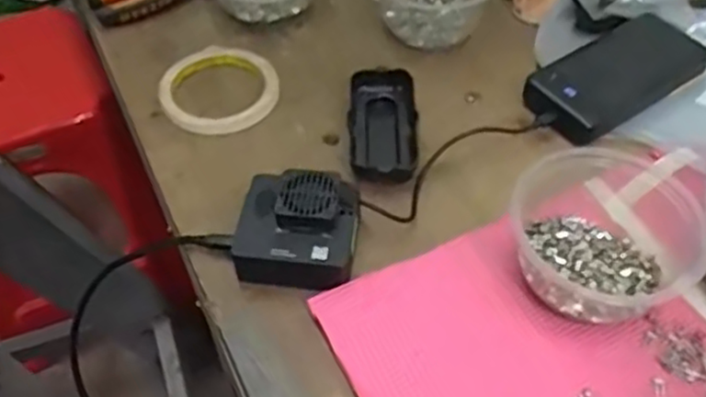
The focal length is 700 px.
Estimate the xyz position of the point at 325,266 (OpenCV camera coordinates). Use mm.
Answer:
(-18, 44, 451)

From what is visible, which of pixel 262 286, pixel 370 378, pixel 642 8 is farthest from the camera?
pixel 642 8

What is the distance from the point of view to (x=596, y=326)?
0.437m

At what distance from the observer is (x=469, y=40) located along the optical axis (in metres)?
0.616

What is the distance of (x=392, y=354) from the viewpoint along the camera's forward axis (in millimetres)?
430

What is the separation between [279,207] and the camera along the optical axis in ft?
1.492

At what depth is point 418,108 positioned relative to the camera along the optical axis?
54.6 centimetres

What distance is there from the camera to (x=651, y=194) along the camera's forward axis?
1.649ft

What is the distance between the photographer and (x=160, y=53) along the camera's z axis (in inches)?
26.29

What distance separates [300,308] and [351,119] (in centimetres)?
16.7

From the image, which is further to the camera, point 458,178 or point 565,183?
point 458,178

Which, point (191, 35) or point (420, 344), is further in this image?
point (191, 35)

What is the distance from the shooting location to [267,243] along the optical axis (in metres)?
0.456

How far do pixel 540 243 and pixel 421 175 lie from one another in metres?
0.108

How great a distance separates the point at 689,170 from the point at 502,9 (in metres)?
0.222

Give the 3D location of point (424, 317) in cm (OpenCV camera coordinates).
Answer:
(4.5, 7.5, 44.0)

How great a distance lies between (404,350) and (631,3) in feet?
1.235

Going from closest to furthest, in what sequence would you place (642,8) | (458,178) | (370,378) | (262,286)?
(370,378) < (262,286) < (458,178) < (642,8)

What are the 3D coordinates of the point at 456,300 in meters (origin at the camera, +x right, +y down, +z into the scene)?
(0.066, 0.065, 0.442)

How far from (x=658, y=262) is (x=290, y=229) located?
9.52 inches

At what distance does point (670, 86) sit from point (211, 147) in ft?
1.236

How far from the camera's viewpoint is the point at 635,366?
0.423 metres
